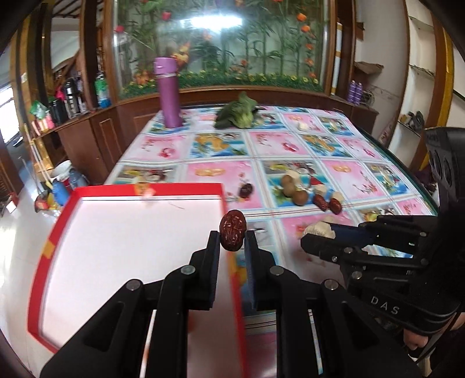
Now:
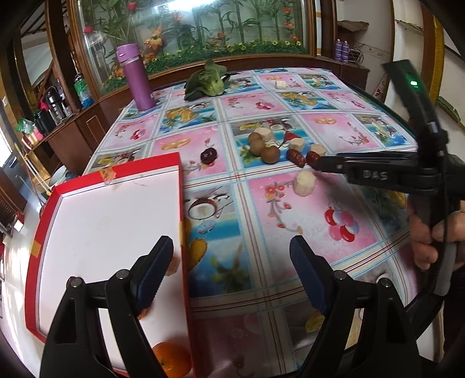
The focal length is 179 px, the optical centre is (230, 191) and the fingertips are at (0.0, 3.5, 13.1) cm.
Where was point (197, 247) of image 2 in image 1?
[240, 273]
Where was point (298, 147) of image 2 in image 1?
[322, 193]
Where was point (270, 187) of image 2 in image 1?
[300, 227]
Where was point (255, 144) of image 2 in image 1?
[288, 186]
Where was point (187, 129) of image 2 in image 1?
[220, 159]
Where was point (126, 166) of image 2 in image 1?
[165, 186]
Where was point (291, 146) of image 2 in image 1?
[317, 191]
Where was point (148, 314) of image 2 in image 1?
[191, 331]
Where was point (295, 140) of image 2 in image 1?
[319, 186]
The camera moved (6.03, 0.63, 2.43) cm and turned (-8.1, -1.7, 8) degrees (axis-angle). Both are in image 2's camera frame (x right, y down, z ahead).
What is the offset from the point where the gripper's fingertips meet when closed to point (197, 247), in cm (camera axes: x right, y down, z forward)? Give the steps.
Same point in image 1: (240, 273)
Lens distortion: small
Without the rotation = (240, 273) rotated by (8.1, 1.7, -8) degrees = (254, 242)
Disparity in x = 254 - 197 = 57 px
Pixels from centre = 254 - 230 = 24 px
Depth = (focal length * move right - pixels from centre * move ahead) / disparity = (179 * 6.03 - 24 * 2.43) / 57 = (1079.37 - 58.32) / 57 = 1021.05 / 57 = 17.9 cm
Right of the camera ≈ -3.4 cm
Down from the camera ≈ 5.9 cm
Offset = (right, down, depth) - fingertips = (-3.4, 5.9, 17.9) - (0.0, 3.5, 13.1) = (-3.4, 2.4, 4.8) cm
Would closing now pinch that exact spot? no
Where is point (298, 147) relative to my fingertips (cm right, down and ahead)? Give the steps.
Same point in image 1: (322, 193)
Lens distortion: too large to triangulate
Depth by eye ≈ 23.6 cm
Right of the camera ≈ 9.7 cm
Down from the camera ≈ -6.3 cm
Offset = (right, down, depth) - fingertips = (9.7, -6.3, 23.6) - (0.0, 3.5, 13.1) = (9.7, -9.8, 10.5) cm
Would closing now pinch that exact spot? no
